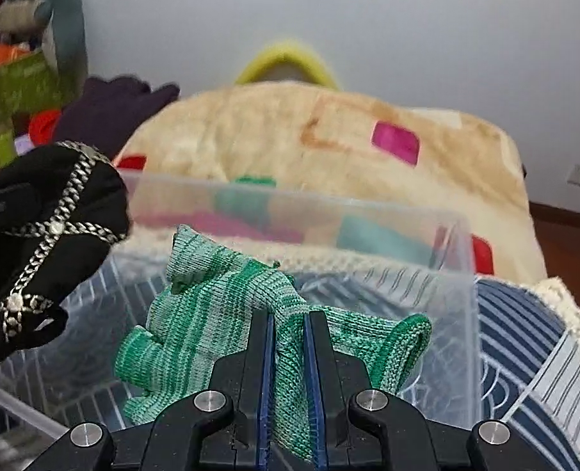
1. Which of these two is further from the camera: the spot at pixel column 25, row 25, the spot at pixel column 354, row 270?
spot at pixel column 25, row 25
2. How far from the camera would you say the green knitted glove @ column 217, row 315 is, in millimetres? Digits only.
134
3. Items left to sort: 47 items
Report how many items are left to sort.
47 items
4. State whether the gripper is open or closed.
The gripper looks nearly closed, with only a narrow gap between its fingers.
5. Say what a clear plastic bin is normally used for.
Storing or holding things
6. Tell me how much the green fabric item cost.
Can't tell from the photo
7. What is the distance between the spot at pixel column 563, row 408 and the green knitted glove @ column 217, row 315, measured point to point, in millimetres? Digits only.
184
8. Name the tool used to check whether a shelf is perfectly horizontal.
A spirit level
